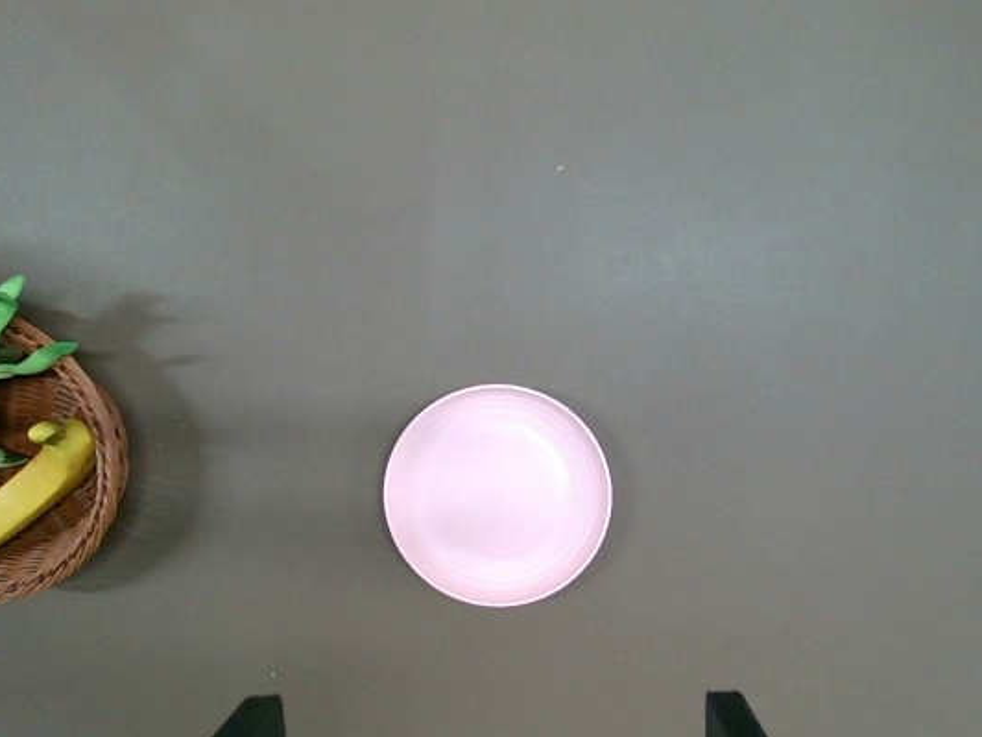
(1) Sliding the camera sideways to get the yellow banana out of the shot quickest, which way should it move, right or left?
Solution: Right
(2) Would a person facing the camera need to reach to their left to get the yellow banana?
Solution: No
